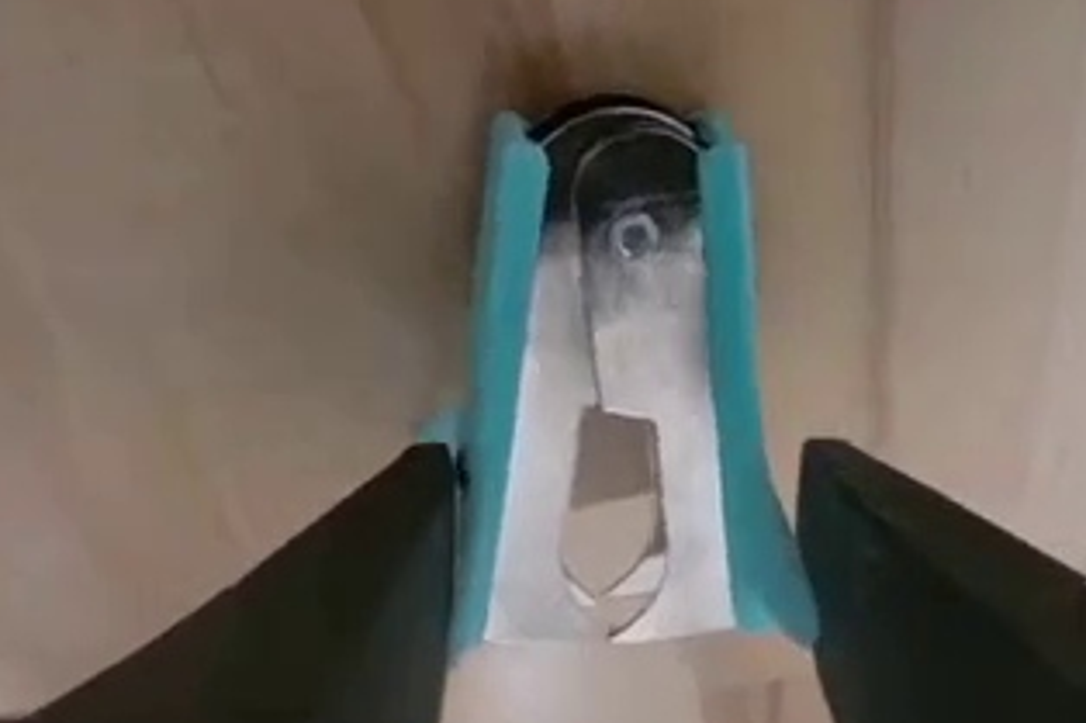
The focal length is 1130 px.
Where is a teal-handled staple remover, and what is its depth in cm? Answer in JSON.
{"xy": [613, 313], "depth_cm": 10.2}
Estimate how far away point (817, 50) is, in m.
0.098
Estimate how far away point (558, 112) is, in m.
0.099
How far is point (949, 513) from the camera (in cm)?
8.8
